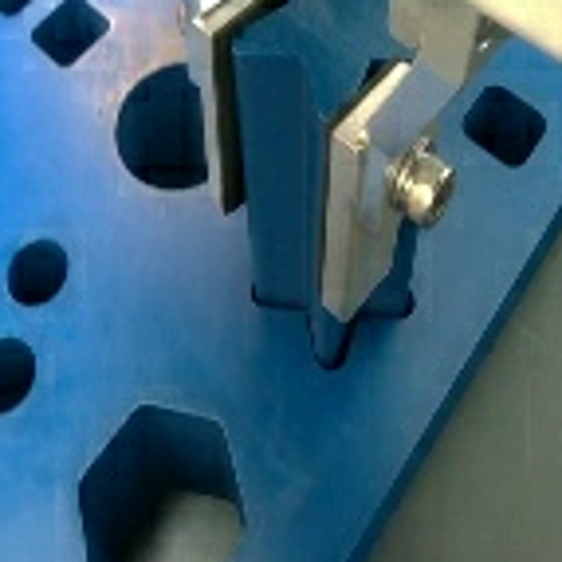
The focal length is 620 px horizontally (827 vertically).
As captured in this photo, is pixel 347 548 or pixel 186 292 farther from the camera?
pixel 186 292

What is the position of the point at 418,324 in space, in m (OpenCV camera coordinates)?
(0.039, 0.009, 0.173)

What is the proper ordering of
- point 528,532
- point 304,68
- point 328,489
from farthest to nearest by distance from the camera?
point 528,532 > point 328,489 > point 304,68

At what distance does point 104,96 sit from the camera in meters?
0.211

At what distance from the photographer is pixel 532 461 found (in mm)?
207

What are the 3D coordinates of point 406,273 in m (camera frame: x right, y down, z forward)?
(0.033, -0.001, 0.164)

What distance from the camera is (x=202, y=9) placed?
13.5cm

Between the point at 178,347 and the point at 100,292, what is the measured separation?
2.8 centimetres

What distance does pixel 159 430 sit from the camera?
6.79 inches

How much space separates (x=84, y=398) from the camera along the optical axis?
163 millimetres

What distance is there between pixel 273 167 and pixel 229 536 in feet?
0.324

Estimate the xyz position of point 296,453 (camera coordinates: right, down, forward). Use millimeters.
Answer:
(4, 34, 157)

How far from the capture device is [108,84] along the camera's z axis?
0.700 ft

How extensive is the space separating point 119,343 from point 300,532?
0.064 metres

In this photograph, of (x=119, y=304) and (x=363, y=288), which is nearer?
(x=363, y=288)

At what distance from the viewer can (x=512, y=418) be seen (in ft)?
0.701

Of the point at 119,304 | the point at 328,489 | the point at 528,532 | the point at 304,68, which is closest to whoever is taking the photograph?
the point at 304,68

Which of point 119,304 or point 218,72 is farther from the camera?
point 119,304

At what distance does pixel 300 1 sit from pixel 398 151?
1.51 inches

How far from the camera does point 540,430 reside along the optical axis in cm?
21.2

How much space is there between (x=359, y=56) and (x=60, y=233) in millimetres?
104

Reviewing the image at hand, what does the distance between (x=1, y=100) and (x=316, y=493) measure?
0.485ft

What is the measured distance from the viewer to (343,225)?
4.91 inches
